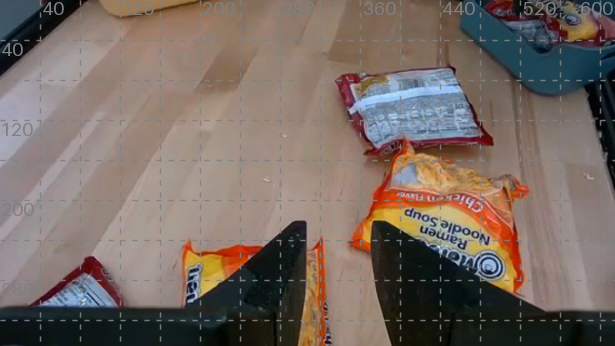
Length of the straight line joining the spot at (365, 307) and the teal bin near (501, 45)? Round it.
The 3D distance between the spot at (365, 307) and the teal bin near (501, 45) comes to 38 cm.
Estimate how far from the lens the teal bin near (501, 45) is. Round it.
The camera sees the teal bin near (501, 45) at a depth of 46 cm.
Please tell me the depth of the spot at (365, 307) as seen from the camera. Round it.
The camera depth at the spot at (365, 307) is 29 cm.
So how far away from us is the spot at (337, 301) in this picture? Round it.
The spot at (337, 301) lies at roughly 29 cm from the camera.
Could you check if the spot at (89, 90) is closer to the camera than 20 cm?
no
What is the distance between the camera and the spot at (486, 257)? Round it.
The camera sees the spot at (486, 257) at a depth of 28 cm.
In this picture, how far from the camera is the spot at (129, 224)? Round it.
Measured from the camera, the spot at (129, 224) is 33 cm away.
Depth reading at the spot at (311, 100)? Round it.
The distance from the camera to the spot at (311, 100) comes out to 43 cm.
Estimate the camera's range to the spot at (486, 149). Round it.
By my estimate, the spot at (486, 149) is 39 cm from the camera.
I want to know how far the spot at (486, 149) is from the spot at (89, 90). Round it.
The real-world distance between the spot at (486, 149) and the spot at (89, 90) is approximately 47 cm.
